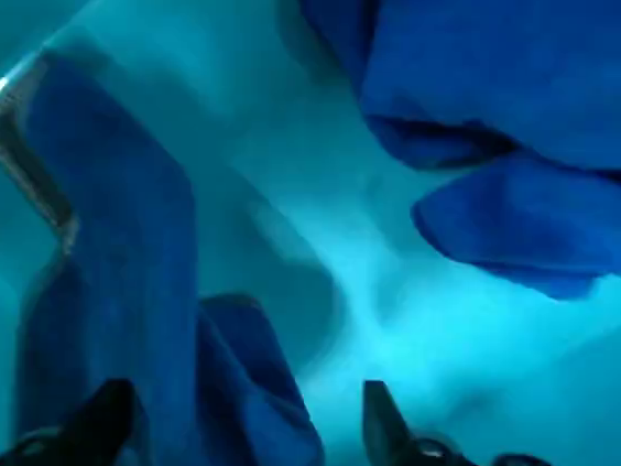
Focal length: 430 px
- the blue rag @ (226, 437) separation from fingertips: 0.033 metres.
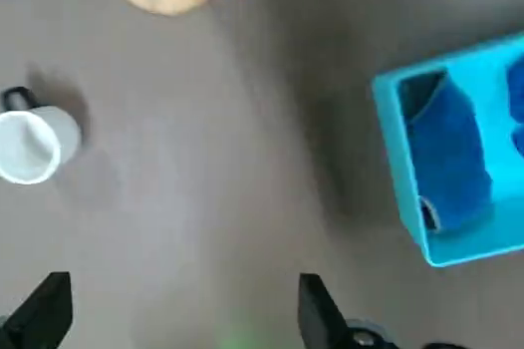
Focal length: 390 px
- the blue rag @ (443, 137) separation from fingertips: 0.446 metres.
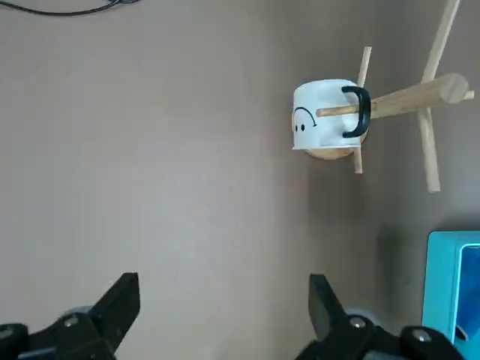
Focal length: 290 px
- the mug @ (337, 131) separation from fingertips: 0.245 metres.
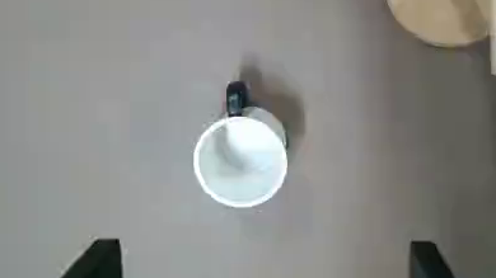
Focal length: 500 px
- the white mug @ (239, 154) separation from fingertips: 0.433 metres.
